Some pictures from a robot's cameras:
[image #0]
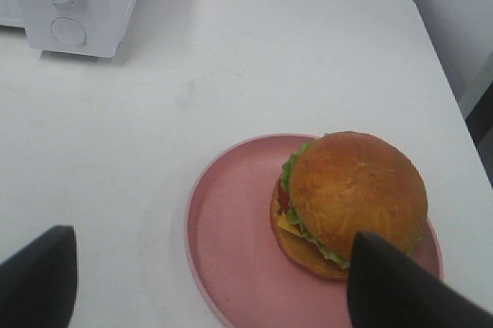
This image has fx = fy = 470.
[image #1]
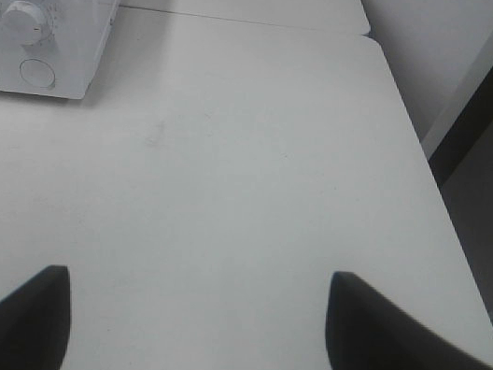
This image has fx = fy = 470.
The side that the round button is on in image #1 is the left.
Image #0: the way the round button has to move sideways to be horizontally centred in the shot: right.
